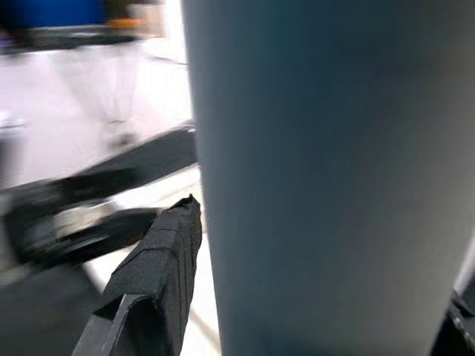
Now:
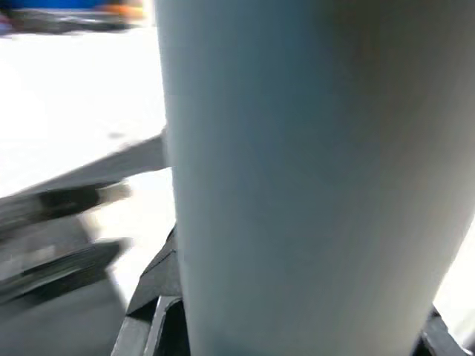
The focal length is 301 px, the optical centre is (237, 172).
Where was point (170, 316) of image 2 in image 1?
on the gripper
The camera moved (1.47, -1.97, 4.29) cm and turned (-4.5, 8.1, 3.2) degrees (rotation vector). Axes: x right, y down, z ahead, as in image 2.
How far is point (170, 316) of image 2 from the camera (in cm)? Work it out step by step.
Same point in image 1: it moves with the camera, so can't triangulate
Estimated depth ≈ 6.2 cm
